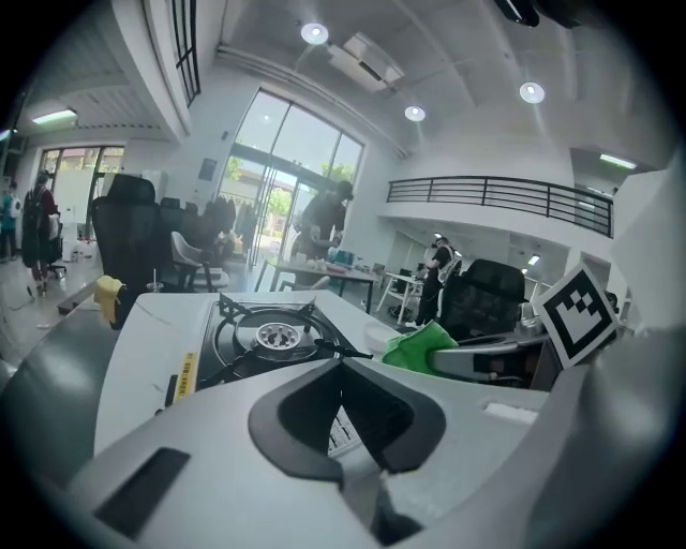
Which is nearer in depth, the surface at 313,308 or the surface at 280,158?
The surface at 313,308

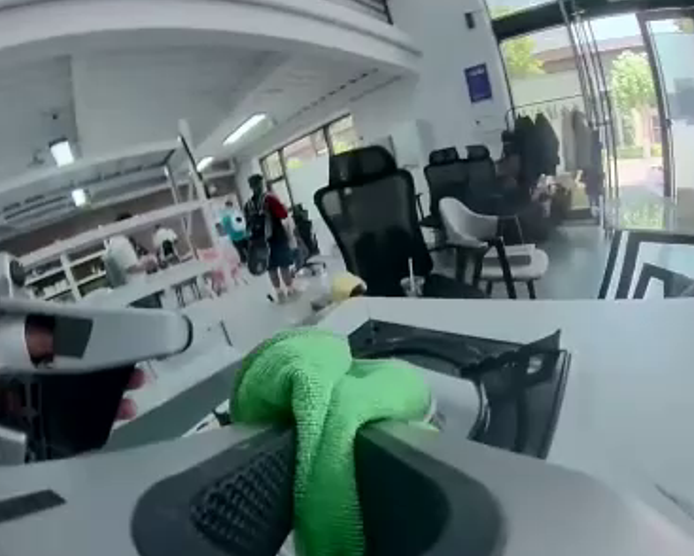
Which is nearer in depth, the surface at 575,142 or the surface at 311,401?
The surface at 311,401

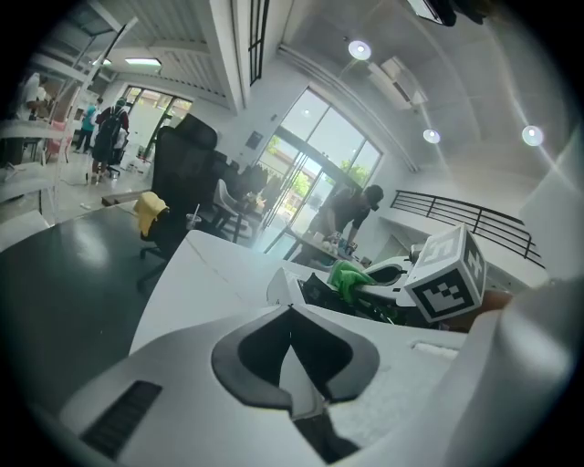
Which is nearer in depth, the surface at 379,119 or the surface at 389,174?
The surface at 379,119

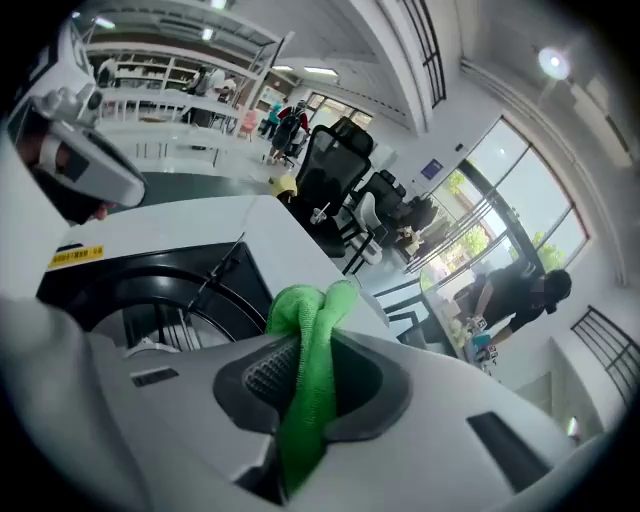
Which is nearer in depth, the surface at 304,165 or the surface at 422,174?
The surface at 304,165

